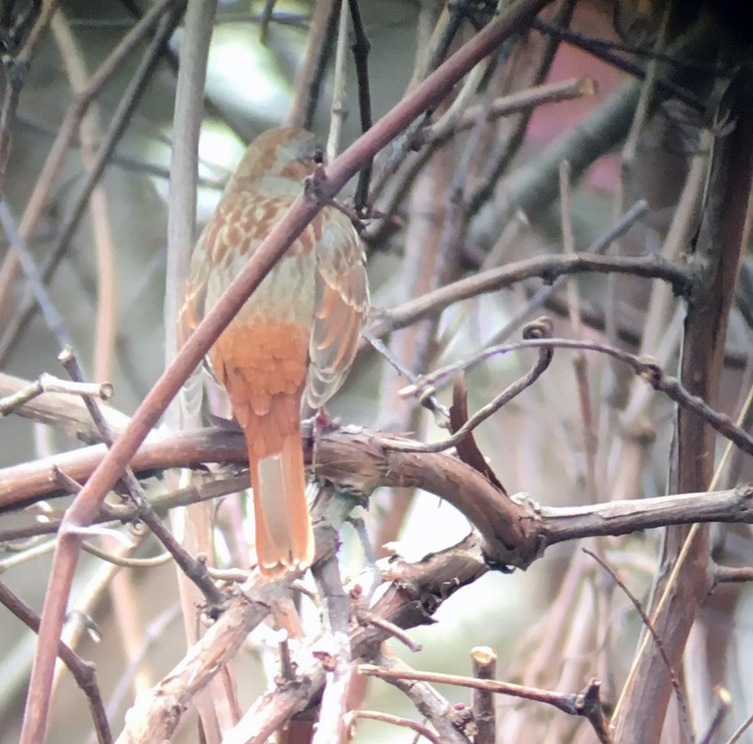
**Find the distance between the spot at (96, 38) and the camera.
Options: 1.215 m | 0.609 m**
0.609 m

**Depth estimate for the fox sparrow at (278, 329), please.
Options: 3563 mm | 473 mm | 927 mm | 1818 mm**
473 mm

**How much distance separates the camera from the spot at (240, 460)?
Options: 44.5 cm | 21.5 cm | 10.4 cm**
44.5 cm

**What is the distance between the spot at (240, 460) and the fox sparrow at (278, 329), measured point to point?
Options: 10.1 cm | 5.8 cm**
5.8 cm

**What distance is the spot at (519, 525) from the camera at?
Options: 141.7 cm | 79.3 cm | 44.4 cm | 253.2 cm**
44.4 cm

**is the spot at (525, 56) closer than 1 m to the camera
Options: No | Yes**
Yes

